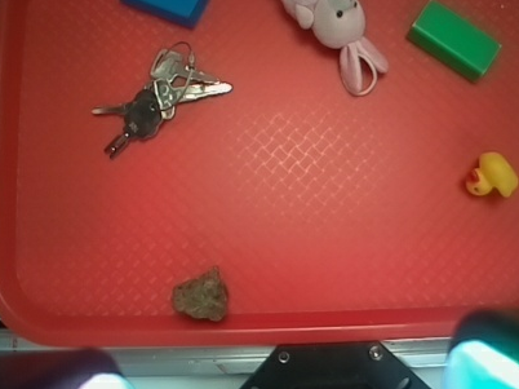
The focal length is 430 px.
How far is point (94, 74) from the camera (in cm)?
30.8
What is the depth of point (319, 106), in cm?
30.8
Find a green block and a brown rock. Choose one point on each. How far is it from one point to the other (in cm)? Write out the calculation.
Green block: at (456, 39), depth ≈ 30.0 cm
Brown rock: at (200, 295), depth ≈ 28.5 cm
Gap in the image plane ≈ 25.4 cm
Depth gap = 30.0 - 28.5 = 1.5 cm
Total distance = √(gap in the image plane² + depth gap²) = √(25.4² + 1.5²) = 25.4 cm
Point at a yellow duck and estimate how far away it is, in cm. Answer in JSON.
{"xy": [491, 177], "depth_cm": 29.2}
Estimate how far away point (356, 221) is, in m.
0.30
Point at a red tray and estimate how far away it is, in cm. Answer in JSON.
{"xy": [276, 295], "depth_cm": 29.6}
